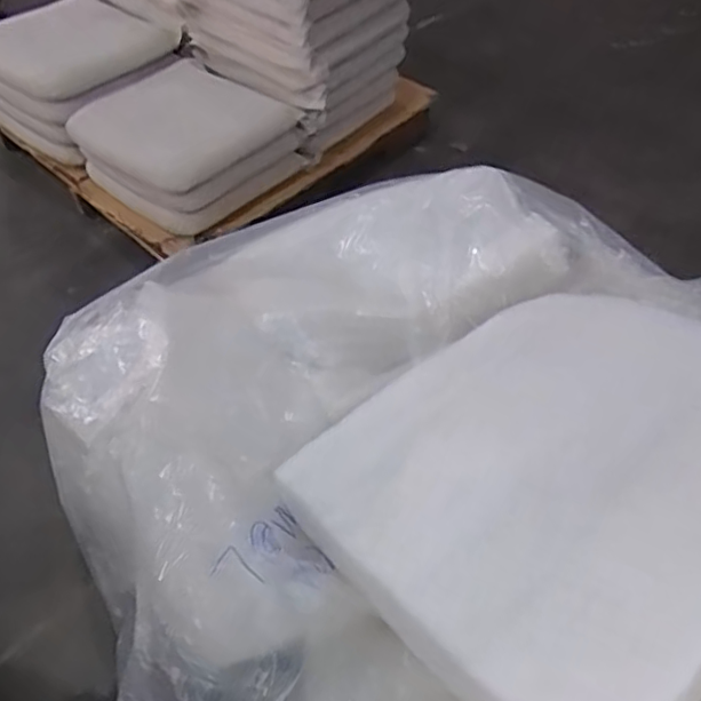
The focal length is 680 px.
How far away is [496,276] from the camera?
117.4cm

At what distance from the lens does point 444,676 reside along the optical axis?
0.786 metres

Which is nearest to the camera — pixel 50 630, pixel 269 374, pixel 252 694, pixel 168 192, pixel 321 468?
pixel 252 694

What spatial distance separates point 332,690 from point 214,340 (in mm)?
521

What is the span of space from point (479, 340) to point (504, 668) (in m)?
0.476

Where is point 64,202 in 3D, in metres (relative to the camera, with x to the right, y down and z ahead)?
(-0.816, -0.421, 1.932)

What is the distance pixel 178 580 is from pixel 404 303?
1.949 feet

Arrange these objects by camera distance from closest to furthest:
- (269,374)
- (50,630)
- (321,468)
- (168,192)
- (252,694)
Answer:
1. (252,694)
2. (321,468)
3. (269,374)
4. (50,630)
5. (168,192)

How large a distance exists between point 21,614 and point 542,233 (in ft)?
3.783

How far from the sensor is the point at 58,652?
1174 millimetres

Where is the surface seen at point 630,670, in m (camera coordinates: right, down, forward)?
(0.274, 0.313, 0.661)

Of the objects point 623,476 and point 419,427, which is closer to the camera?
point 623,476

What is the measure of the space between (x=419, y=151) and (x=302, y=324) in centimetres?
115.5

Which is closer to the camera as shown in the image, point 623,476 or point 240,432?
point 623,476

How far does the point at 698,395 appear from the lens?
0.828 metres

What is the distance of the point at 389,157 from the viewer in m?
2.027

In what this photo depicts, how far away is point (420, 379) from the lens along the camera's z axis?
98.2cm

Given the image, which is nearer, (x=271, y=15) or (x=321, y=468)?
(x=321, y=468)

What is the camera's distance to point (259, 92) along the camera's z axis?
70.56 inches

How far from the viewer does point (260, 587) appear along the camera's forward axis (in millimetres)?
797

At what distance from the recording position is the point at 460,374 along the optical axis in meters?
0.976

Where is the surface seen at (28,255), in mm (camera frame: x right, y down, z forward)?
(-865, -255, 1814)

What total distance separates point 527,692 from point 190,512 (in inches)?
16.13
